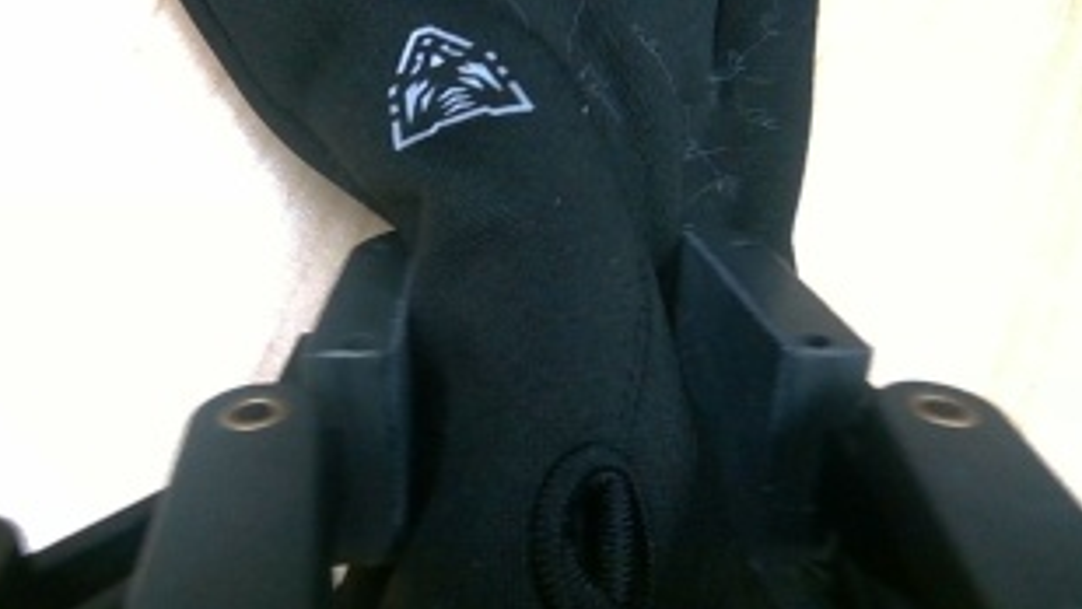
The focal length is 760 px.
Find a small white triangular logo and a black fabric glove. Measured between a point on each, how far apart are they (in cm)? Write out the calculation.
Small white triangular logo: at (456, 85), depth ≈ 9.3 cm
Black fabric glove: at (460, 33), depth ≈ 9.5 cm
Difference in the image plane ≈ 0.7 cm
Depth difference = 9.5 - 9.3 = 0.2 cm
Distance = √(difference in the image plane² + depth difference²) = √(0.7² + 0.2²) = 0.7 cm
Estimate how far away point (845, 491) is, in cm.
7.6
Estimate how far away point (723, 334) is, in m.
0.088
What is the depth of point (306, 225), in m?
0.113
